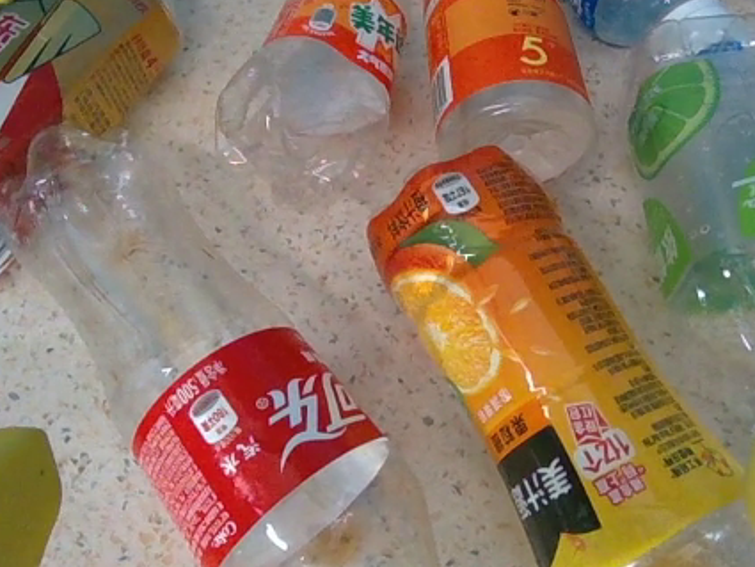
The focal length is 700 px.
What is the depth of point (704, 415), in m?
0.235
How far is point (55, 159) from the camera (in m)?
0.241
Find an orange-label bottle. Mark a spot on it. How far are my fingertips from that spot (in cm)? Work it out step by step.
Where the fingertips would meet: pixel (398, 462), depth ≈ 9.3 cm
Orange-label bottle: pixel (498, 29), depth ≈ 25.2 cm
Ahead = object depth − fingertip depth = 25.2 − 9.3 = 15.9 cm
Right of the fingertips ≈ 3.8 cm
Down from the fingertips ≈ -9.8 cm
Straight-line distance = √(ahead² + right² + down²) = √(15.9² + 3.8² + (-9.8)²) = 19.1 cm
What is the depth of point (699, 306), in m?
0.220
